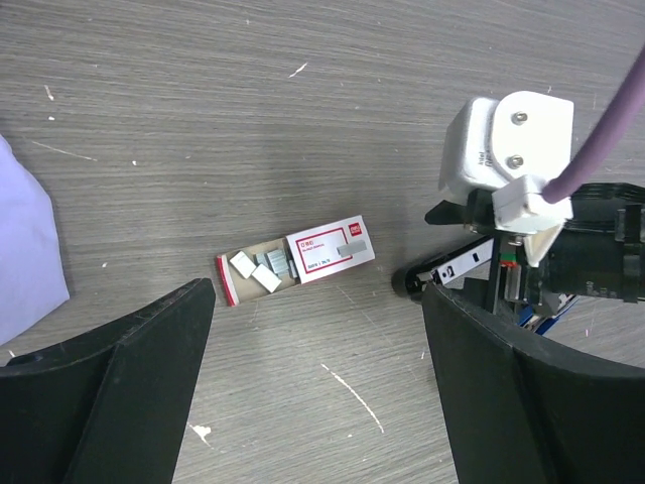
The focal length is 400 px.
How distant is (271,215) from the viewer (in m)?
0.309

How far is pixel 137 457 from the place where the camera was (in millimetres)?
89

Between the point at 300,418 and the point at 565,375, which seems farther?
the point at 300,418

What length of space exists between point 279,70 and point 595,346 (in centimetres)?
45.2

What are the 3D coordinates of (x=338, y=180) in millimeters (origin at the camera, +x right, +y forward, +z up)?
(13, 339, 54)

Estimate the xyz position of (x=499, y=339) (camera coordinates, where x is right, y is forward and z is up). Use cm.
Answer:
(4.0, 9.0, -2.2)

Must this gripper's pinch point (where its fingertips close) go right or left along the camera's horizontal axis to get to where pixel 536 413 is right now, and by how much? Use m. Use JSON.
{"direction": "right", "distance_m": 0.042}

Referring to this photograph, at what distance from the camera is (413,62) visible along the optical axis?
15.76 inches

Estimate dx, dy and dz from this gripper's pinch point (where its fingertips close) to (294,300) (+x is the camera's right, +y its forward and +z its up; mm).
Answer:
(-19, 156, -27)

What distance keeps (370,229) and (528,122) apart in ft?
0.646

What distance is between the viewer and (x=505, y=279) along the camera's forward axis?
196 mm

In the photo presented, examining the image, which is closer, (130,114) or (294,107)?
(130,114)

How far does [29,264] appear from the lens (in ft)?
0.747

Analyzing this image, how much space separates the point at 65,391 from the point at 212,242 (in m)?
0.227

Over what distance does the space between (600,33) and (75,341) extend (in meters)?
0.737

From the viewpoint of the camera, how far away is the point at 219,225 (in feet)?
0.952

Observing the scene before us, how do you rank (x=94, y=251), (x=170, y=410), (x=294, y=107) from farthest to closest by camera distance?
(x=294, y=107) → (x=94, y=251) → (x=170, y=410)

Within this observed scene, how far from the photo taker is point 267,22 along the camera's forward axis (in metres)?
0.335

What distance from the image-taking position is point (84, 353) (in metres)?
0.078

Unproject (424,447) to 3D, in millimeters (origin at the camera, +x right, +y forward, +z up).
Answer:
(87, 332, -172)

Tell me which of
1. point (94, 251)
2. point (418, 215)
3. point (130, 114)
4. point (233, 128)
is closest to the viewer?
point (94, 251)

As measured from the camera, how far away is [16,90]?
0.249 meters

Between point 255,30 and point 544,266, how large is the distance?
28.6 cm

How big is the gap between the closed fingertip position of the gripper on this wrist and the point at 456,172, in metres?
0.072

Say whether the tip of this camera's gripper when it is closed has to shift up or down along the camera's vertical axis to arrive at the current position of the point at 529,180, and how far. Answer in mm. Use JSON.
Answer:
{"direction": "up", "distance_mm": 39}

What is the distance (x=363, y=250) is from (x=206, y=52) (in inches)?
7.85

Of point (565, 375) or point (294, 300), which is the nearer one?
point (565, 375)
